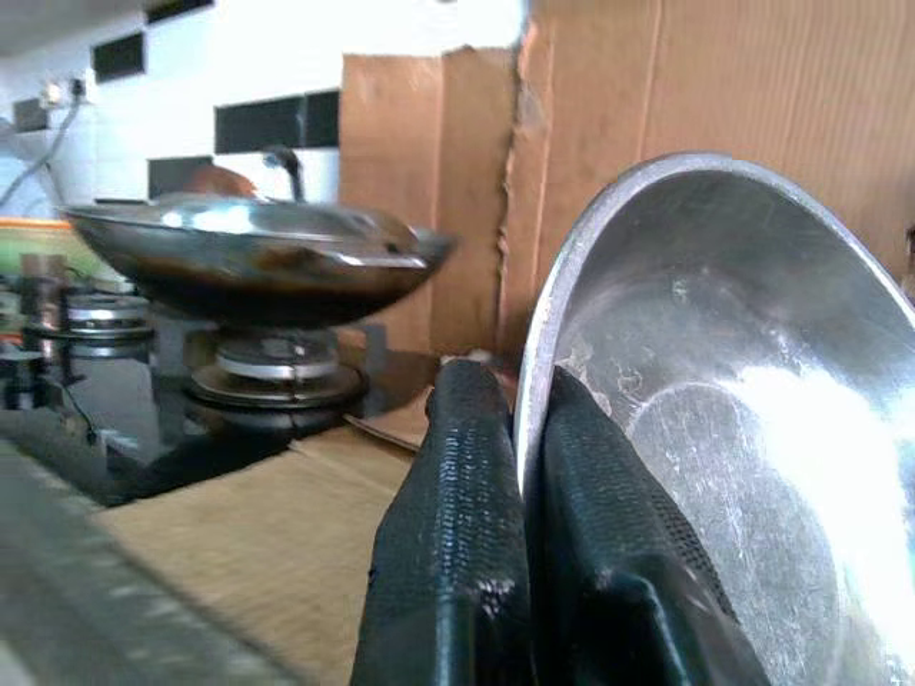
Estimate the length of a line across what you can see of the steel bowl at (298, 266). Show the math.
True size ≈ 26.3 cm
Edge pixels: (91, 248), (427, 278)
Size in the image = √((427 - 91)² + (278 - 248)²) = 337 px
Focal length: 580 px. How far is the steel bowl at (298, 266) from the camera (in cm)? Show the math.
Distance from the camera = focal length · true size / size in the image = 580 · 26.3 / 337 = 45.3 cm
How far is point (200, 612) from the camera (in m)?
0.241
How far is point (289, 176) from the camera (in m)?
0.591
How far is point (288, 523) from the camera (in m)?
0.316
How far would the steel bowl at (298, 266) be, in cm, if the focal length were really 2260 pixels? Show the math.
Distance from the camera = focal length · true size / size in the image = 2260 · 26.3 / 337 = 176.4 cm
